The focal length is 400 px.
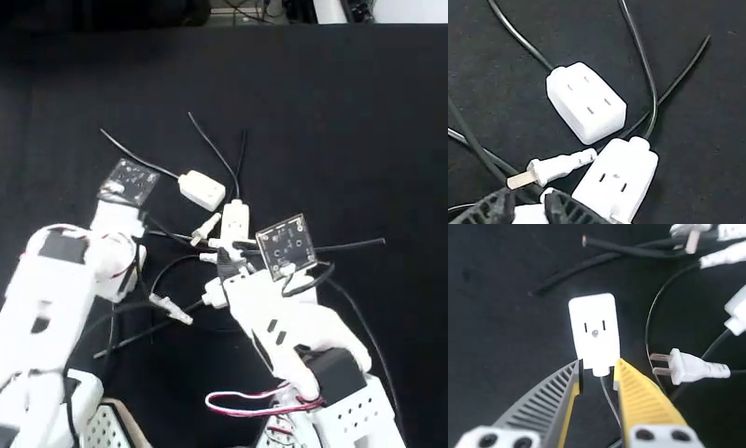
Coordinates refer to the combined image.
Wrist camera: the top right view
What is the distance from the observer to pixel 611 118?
230 mm

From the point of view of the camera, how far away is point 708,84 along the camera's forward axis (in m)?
0.269

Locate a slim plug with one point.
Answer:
[554,166]

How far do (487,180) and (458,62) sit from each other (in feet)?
0.314

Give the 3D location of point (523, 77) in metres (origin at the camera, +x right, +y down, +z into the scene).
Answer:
(-0.049, -0.023, 0.266)

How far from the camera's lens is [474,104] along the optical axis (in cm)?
25.1

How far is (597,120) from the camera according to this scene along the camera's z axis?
22.6cm

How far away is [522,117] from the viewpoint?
9.72 inches

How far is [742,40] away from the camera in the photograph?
294 millimetres

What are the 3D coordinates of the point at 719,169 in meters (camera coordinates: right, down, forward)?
(0.069, 0.033, 0.232)

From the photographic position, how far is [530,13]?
0.304 m

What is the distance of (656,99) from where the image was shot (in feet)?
0.838

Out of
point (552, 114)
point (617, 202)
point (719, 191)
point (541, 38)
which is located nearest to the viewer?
point (617, 202)

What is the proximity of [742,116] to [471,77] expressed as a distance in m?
0.175

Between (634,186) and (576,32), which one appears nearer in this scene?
(634,186)

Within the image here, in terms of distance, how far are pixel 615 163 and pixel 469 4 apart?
0.183 metres

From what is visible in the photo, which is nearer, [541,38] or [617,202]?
[617,202]

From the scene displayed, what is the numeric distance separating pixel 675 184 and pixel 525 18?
0.541ft
